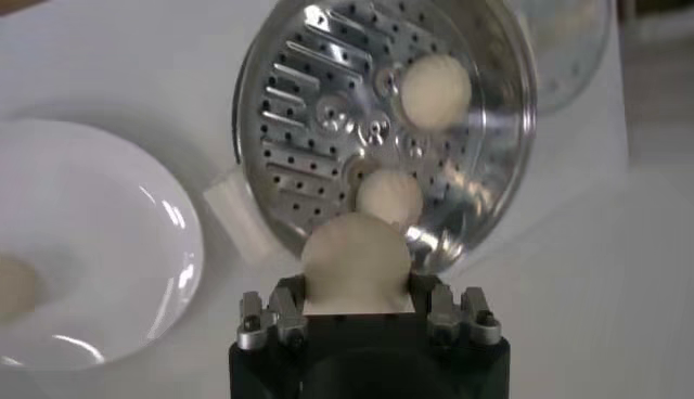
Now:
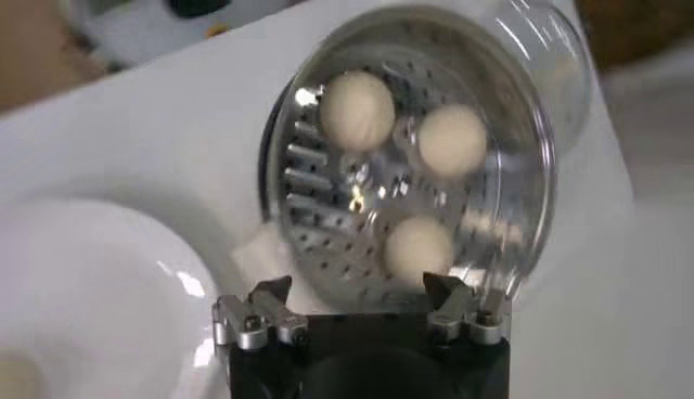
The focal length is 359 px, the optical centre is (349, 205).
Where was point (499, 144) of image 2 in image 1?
[485, 100]
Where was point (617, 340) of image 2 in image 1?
[574, 293]
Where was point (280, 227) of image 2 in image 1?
[247, 171]
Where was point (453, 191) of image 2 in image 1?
[431, 144]
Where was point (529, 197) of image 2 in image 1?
[505, 158]
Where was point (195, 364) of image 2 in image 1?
[178, 286]
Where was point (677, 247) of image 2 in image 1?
[656, 212]
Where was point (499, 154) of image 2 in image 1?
[483, 110]
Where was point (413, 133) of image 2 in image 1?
[396, 82]
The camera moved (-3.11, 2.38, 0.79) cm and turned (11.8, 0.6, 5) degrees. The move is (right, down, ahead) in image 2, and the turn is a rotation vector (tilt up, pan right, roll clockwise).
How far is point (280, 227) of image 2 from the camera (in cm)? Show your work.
Match in image 1: (247, 171)
Lens distortion: small
Without the rotation = (247, 171) rotated by (-11.8, -0.6, -5) degrees = (243, 254)
Parallax in x = 243 − 280 = -37 px
Pixels from centre = 243 − 349 = -106 px
Depth = (focal length × move right − pixels from centre × move ahead) / parallax = (359 × (-3.11) − (-106) × 0.79) / (-37) = (-1116.49 − (-83.74)) / (-37) = -1032.75 / (-37) = 27.9 cm
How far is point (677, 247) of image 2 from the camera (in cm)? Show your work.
Match in image 1: (656, 212)
Lens distortion: small
Without the rotation = (656, 212) rotated by (-11.8, -0.6, -5) degrees = (658, 260)
Parallax in x = 658 − 677 = -19 px
Pixels from centre = 658 − 349 = 309 px
Depth = (focal length × move right − pixels from centre × move ahead) / parallax = (359 × (-3.11) − 309 × 0.79) / (-19) = (-1116.49 − 244.11) / (-19) = -1360.6 / (-19) = 71.6 cm
